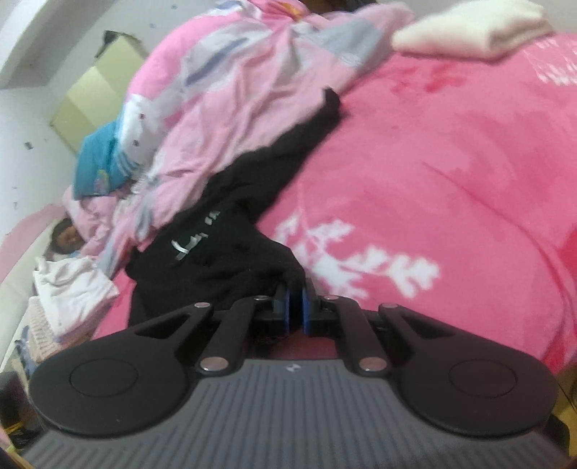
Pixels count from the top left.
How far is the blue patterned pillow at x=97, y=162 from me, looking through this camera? 813 mm
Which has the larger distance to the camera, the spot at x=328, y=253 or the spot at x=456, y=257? the spot at x=328, y=253
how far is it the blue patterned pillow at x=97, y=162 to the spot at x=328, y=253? 1005 mm
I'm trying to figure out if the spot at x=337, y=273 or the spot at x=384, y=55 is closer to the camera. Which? the spot at x=337, y=273
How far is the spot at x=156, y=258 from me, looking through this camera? 488 mm
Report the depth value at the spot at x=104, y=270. 689 mm
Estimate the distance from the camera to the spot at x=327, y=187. 293 mm
